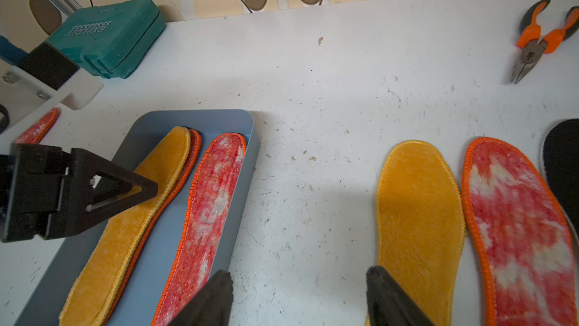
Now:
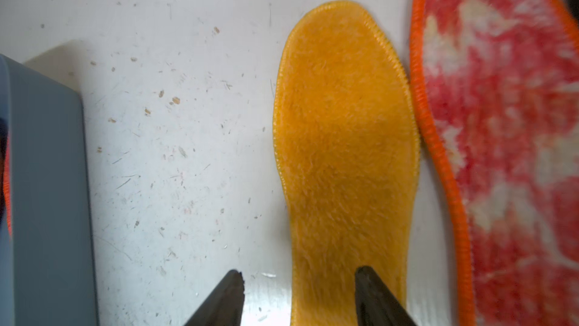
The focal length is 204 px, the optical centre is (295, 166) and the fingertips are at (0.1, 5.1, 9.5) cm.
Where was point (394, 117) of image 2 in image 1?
[451, 208]
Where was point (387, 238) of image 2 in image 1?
[442, 275]
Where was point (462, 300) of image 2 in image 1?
out of view
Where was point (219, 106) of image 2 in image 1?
[340, 170]
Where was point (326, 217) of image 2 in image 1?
[404, 251]
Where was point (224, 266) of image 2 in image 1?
[323, 265]
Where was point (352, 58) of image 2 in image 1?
[429, 171]
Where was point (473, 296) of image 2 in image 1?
out of view
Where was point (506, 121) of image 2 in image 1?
[516, 230]
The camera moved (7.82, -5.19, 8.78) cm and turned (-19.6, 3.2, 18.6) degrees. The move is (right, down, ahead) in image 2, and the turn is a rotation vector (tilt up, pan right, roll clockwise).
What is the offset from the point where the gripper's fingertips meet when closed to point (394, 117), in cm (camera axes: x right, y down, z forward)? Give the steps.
In image 1: (451, 208)
Lens distortion: small
Without the rotation = (451, 208) rotated by (19.6, -3.2, -18.6) degrees = (432, 89)
Shift in x = 432 - 394 = 38 px
Pixels from centre = 432 - 295 = 137 px
Depth = (focal length * move right - pixels from centre * move ahead) / shift = (204 * 7.82 - 137 * 8.78) / 38 = (1595.28 - 1202.86) / 38 = 392.42 / 38 = 10.3 cm
Right of the camera: about 5.0 cm
Down from the camera: about -2.3 cm
Offset = (right, down, depth) - fingertips = (5.0, -2.3, 10.3) - (0.1, 5.1, 9.5) = (4.9, -7.4, 0.8) cm
Between the fingers? no
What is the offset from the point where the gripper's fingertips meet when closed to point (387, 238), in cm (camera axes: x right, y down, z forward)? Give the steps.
In image 1: (442, 275)
Lens distortion: small
Without the rotation = (442, 275) rotated by (19.6, -3.2, -18.6) degrees = (429, 152)
Shift in y = 152 - 238 = -86 px
Pixels from centre = 152 - 166 = -14 px
Depth = (focal length * move down - pixels from centre * move ahead) / shift = (204 * (-5.19) - (-14) * 8.78) / (-86) = (-1058.76 - (-122.92)) / (-86) = -935.84 / (-86) = 10.9 cm
Right of the camera: about 4.9 cm
Down from the camera: about 3.6 cm
Offset = (right, down, depth) - fingertips = (4.9, 3.6, 10.9) - (0.1, 5.1, 9.5) = (4.8, -1.5, 1.4) cm
Between the fingers? no
